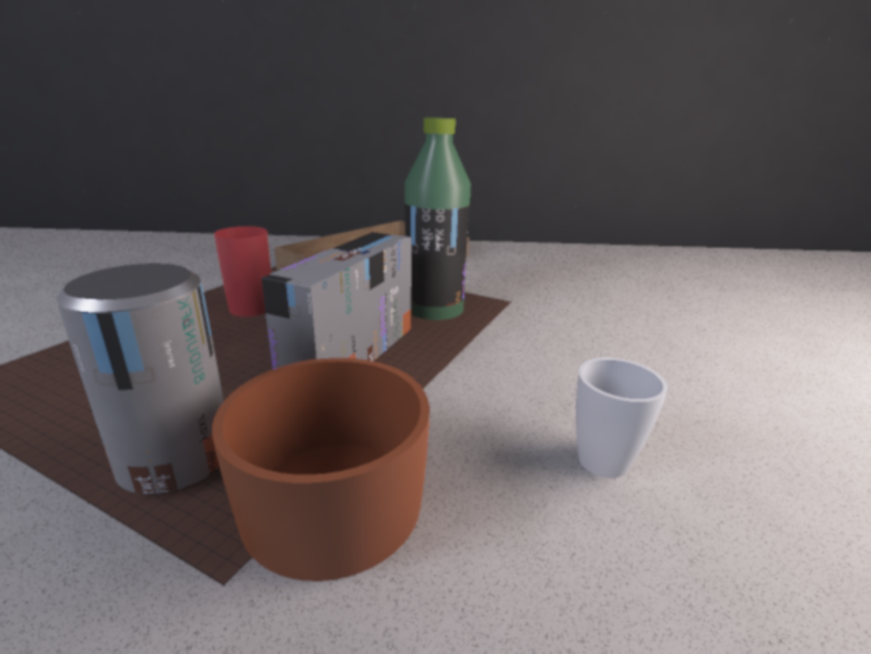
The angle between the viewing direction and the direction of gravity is 65°.
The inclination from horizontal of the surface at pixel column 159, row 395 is 90°.
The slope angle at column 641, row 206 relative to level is 90°.
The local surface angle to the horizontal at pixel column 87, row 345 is 90°.
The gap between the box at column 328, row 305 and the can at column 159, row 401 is 0.056 m.
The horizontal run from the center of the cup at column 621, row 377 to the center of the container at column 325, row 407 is 0.176 m.
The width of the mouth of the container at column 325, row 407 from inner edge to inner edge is 0.100 m.
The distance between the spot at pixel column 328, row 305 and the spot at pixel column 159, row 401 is 0.128 m.
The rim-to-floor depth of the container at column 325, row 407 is 0.062 m.
